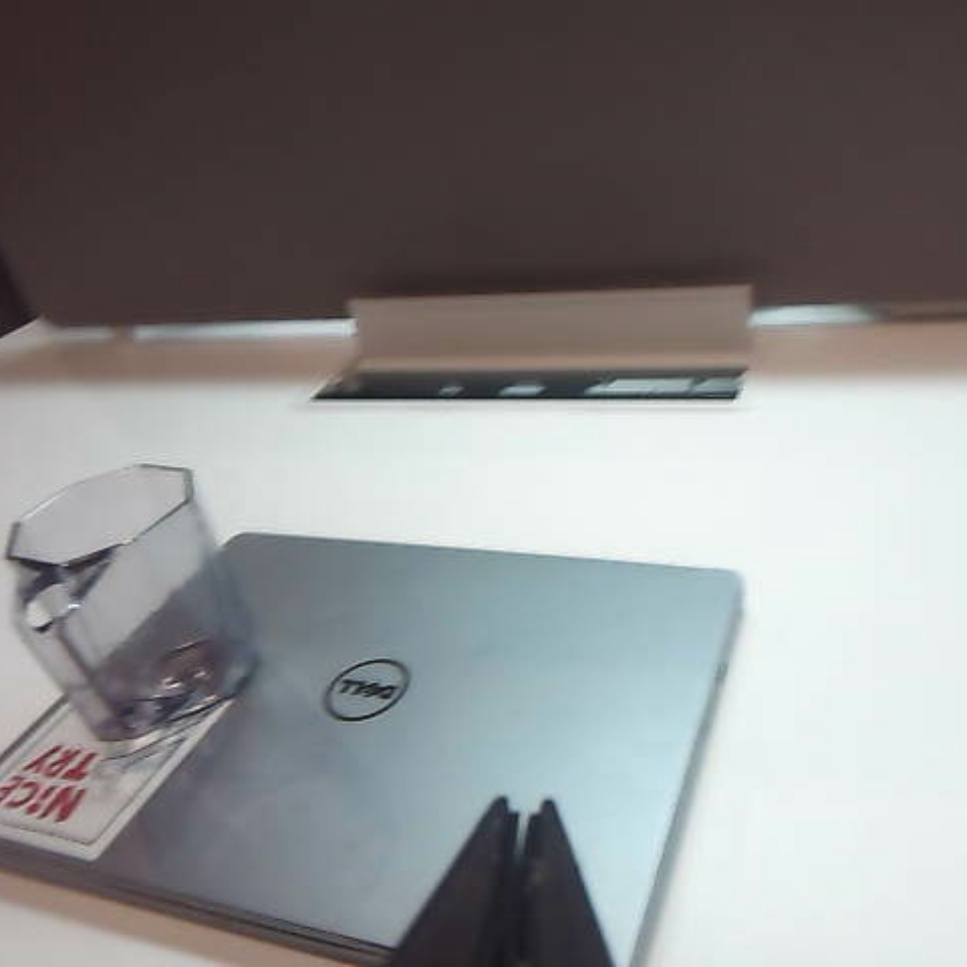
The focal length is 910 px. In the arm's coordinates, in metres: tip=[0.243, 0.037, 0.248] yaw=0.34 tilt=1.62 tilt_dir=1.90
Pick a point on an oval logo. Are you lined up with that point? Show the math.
Oval logo: pixel (363, 692)
Spot straight below the gripper: below the image
Error right in the image ≈ -0.141 m
Error up in the image ≈ 0.268 m
Image right, in the arm's axes = (cos(yaw), sin(yaw)) = (cos(0.34), sin(0.34)) = (0.943, 0.333)
Image up, in the arm's axes = (-sin(yaw), cos(yaw)) = (-0.333, 0.943)
Move = error right × image right + error up × image up = -0.141 × (0.943, 0.333) + 0.268 × (-0.333, 0.943) = (-0.222, 0.206) m
Target = tip + move = (0.243, 0.037) + (-0.222, 0.206) = (0.021, 0.243) m
Distance to move = √((-0.222)² + 0.206²) = 0.303 m
Lined up (within 0.02 m)? 0.303 ≥ 0.02, so no
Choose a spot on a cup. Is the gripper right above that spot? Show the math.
Cup: pixel (127, 601)
Spot straight below the gripper: below the image
Error right in the image ≈ -0.217 m
Error up in the image ≈ 0.247 m
Image right, in the arm's axes = (cos(yaw), sin(yaw)) = (cos(0.34), sin(0.34)) = (0.943, 0.333)
Image up, in the arm's axes = (-sin(yaw), cos(yaw)) = (-0.333, 0.943)
Move = error right × image right + error up × image up = -0.217 × (0.943, 0.333) + 0.247 × (-0.333, 0.943) = (-0.287, 0.161) m
Target = tip + move = (0.243, 0.037) + (-0.287, 0.161) = (-0.044, 0.198) m
Distance to move = √((-0.287)² + 0.161²) = 0.329 m
Lined up (within 0.02 m)? 0.329 ≥ 0.02, so no
